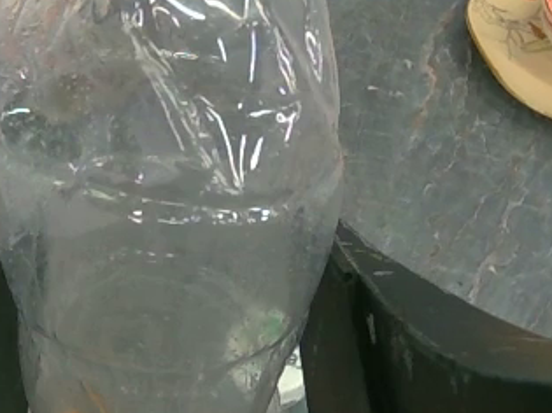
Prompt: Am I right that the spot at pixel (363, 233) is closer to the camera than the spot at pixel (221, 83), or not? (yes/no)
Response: no

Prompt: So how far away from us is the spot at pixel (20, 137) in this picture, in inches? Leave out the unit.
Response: 3.5

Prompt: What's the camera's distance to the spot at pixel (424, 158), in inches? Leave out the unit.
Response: 23.3

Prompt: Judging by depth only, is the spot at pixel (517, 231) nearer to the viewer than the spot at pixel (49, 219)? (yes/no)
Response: no

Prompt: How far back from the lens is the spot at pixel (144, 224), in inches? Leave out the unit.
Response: 3.5

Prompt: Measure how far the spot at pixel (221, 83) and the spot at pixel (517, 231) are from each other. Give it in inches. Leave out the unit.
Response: 20.3

